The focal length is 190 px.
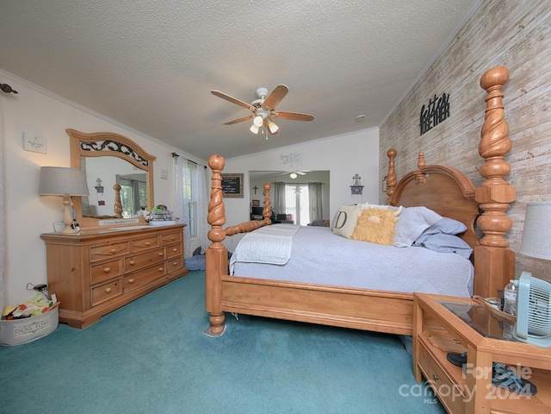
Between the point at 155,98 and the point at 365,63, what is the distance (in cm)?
209

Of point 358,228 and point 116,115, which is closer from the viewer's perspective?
point 358,228

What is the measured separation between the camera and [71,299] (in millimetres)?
1714

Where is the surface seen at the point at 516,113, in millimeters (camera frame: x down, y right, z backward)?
(-533, 1378, -1104)

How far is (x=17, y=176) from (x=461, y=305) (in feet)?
10.7

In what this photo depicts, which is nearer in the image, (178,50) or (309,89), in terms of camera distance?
(178,50)

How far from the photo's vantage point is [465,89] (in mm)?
1519

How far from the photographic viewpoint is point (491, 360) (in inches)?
27.7

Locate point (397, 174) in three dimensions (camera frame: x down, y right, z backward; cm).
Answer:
(-47, 177, -281)

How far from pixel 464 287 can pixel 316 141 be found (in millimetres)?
3344

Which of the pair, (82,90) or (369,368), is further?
(82,90)

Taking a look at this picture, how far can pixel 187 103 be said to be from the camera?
213 cm

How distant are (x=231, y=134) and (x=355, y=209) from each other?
2273 millimetres

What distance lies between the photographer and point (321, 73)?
187 centimetres

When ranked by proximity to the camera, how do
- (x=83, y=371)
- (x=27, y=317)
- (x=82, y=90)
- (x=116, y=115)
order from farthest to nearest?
(x=116, y=115), (x=82, y=90), (x=27, y=317), (x=83, y=371)

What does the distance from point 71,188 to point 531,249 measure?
295cm

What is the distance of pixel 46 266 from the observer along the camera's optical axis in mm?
1796

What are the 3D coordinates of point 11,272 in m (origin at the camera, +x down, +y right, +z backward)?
(0.54, -2.18, -1.59)

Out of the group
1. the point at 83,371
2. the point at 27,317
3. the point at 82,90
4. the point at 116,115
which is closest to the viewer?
the point at 83,371

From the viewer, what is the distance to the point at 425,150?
2072 millimetres

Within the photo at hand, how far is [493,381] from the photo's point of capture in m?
0.80

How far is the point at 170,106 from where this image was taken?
84.7 inches

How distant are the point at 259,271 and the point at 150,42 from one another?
1825mm
